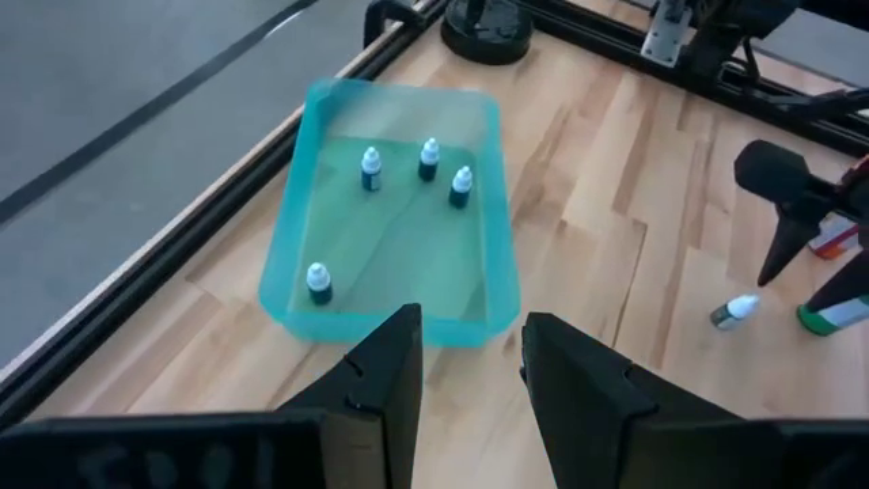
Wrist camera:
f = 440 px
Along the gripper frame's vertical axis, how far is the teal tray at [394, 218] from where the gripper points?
0.064 metres down
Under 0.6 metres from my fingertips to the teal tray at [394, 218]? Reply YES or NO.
YES
